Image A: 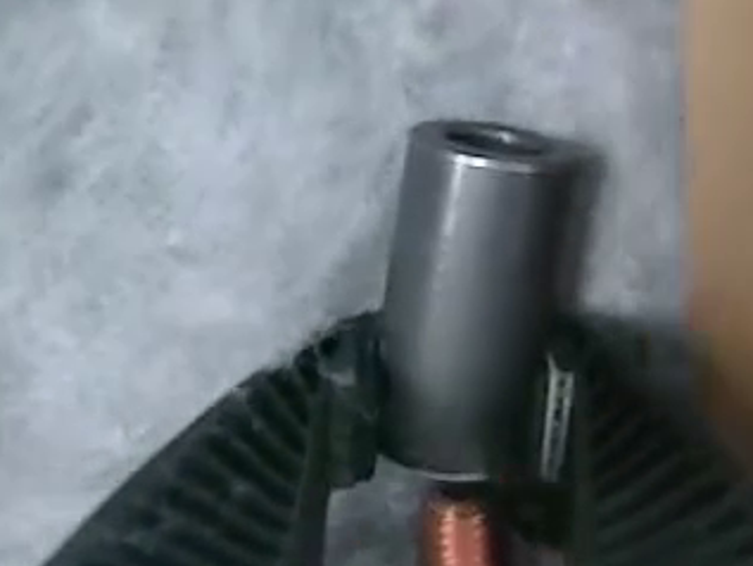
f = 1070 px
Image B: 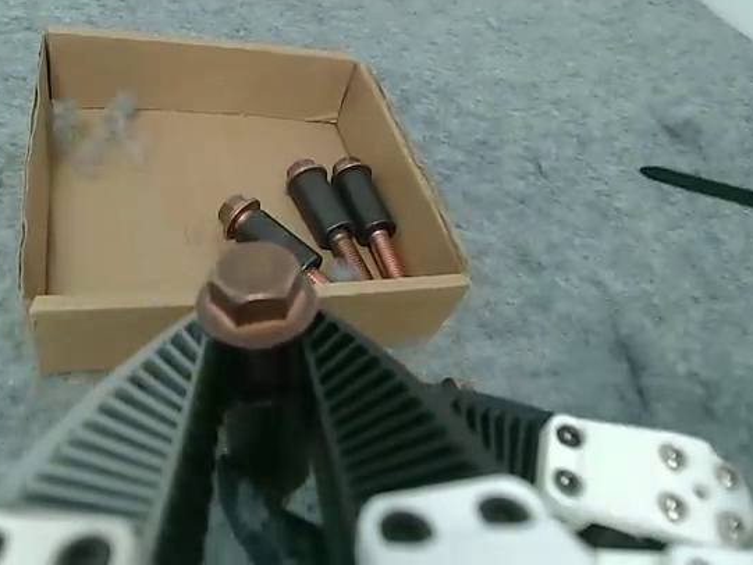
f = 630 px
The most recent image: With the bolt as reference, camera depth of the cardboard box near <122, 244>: farther.
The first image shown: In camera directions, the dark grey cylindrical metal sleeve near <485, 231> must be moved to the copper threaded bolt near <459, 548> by 0.3 cm to the left, 3.6 cm down and 1.1 cm forward.
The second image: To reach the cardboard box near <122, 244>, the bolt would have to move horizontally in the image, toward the left.
